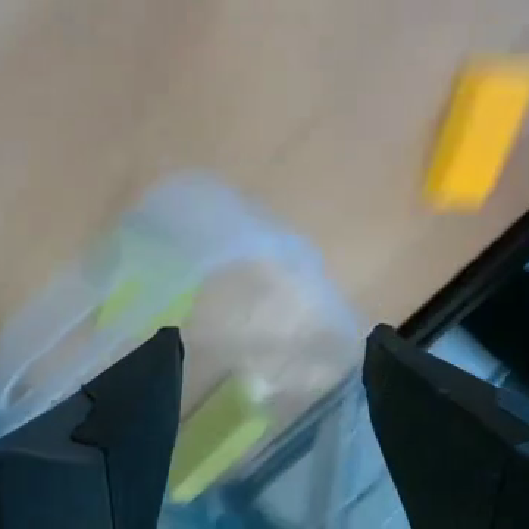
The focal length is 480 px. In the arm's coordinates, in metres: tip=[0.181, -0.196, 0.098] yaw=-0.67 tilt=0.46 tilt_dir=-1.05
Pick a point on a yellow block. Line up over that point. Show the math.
Yellow block: pixel (498, 81)
Going straight down, the gripper lands at: (143, 209)
Error right in the picture ~ 0.154 m
Error up in the picture ~ 0.040 m
Picture right, in the arm's axes = (cos(yaw), sin(yaw)) = (cos(-0.67), sin(-0.67)) = (0.784, -0.621)
Picture up, in the arm's axes = (-sin(yaw), cos(yaw)) = (0.621, 0.784)
Move = error right * picture right + error up * picture up = 0.154 * (0.784, -0.621) + 0.040 * (0.621, 0.784) = (0.146, -0.064) m
New position = tip + move = (0.181, -0.196) + (0.146, -0.064) = (0.327, -0.260) m
Length of the move = sqrt(0.146**2 + (-0.064)**2) = 0.159 m
Lined up before the move (within 0.02 m)? 0.159 >= 0.02, so no
